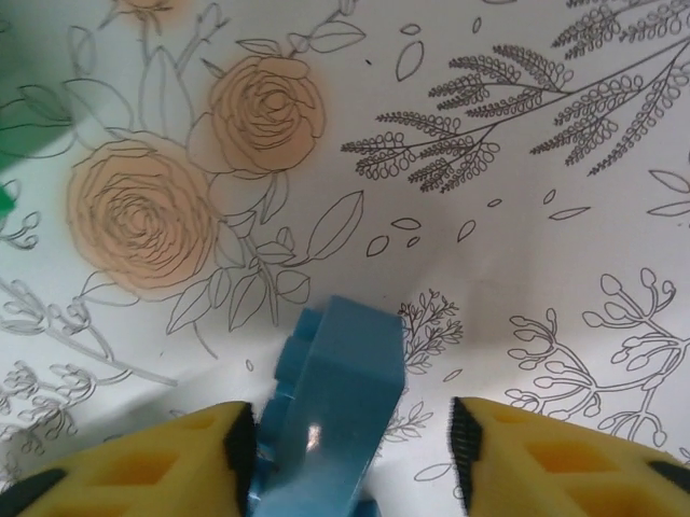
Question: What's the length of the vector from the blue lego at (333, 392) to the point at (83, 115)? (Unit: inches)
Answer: 3.4 inches

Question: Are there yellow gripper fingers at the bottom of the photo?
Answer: Yes, there are two yellow gripper fingers at the bottom.

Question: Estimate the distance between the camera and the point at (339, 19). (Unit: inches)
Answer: 3.6 inches

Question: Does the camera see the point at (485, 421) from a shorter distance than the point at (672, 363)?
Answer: Yes

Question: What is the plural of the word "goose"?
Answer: Geese

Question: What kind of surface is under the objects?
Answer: A pale surface with a floral print

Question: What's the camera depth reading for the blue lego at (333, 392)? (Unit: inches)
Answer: 3.1 inches

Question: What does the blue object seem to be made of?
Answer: It seems to be made of plastic.

